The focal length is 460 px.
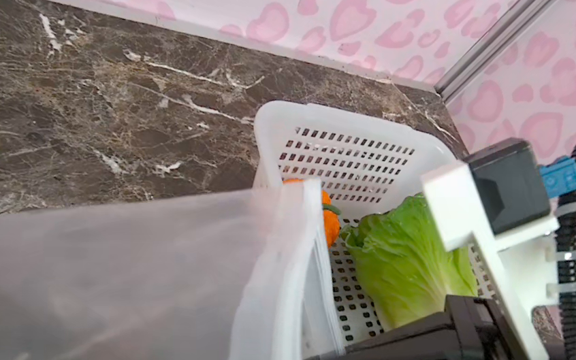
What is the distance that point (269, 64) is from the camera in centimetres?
60.8

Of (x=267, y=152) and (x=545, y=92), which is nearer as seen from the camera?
(x=267, y=152)

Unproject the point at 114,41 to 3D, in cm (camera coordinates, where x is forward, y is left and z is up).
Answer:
(49.1, 16.8, 12.5)

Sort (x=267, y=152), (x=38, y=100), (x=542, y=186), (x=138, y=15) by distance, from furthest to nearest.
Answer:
(x=138, y=15) > (x=38, y=100) > (x=267, y=152) > (x=542, y=186)

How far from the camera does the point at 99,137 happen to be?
42.1 centimetres

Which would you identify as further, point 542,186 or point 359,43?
point 359,43

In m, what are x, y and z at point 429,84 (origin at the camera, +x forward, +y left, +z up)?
(0.871, -0.271, 0.168)

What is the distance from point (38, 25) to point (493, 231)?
1.427 ft

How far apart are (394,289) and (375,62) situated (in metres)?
0.458

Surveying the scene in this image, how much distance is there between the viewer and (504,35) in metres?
0.781

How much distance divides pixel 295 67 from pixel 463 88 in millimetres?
395

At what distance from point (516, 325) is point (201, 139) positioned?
365 mm

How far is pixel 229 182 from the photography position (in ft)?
1.524

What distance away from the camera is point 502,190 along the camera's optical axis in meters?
0.179

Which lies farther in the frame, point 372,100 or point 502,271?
point 372,100

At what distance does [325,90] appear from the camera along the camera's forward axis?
25.43 inches

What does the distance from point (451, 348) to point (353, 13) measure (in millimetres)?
565

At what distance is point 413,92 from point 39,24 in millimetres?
554

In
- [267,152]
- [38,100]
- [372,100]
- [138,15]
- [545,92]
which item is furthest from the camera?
[545,92]

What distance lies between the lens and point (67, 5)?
1.587ft

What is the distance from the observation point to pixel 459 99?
0.878 metres

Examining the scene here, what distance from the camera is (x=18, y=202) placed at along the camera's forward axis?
0.353 m

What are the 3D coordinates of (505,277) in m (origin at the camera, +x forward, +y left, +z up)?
(0.175, -0.089, -0.037)
